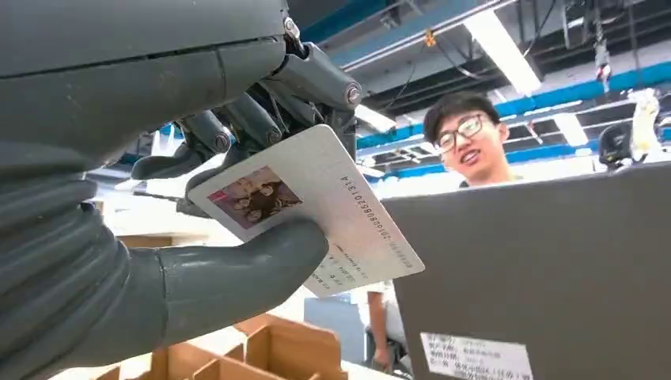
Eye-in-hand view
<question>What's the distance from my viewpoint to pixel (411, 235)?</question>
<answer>21.5 centimeters</answer>
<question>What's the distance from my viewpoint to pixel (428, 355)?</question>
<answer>21.9 centimeters</answer>
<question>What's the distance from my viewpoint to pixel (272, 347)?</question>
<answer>30.6 centimeters</answer>
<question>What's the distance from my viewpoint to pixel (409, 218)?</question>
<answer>21.4 centimeters</answer>
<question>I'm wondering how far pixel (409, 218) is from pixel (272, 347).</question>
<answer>18.4 centimeters</answer>
